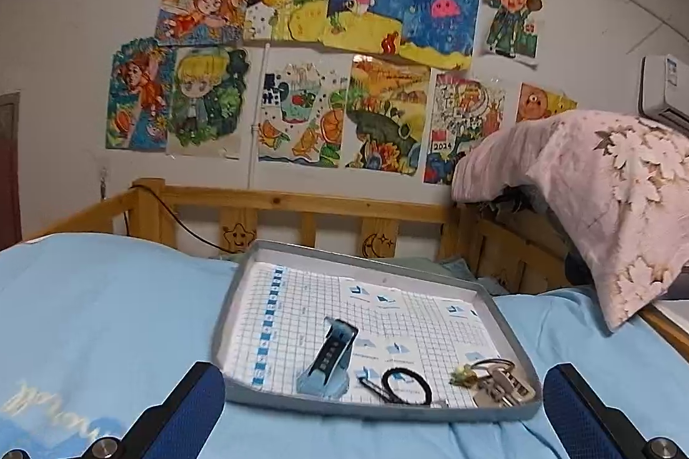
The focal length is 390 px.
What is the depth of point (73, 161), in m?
0.976
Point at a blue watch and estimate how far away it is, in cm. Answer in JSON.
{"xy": [331, 359], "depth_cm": 32.8}
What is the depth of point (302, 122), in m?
1.106
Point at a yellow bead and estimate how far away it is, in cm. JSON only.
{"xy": [465, 377], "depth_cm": 40.9}
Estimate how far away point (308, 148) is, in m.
1.138
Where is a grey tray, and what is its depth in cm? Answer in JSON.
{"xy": [371, 412], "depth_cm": 33.2}
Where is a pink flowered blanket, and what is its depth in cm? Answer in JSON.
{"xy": [628, 197], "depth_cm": 54.2}
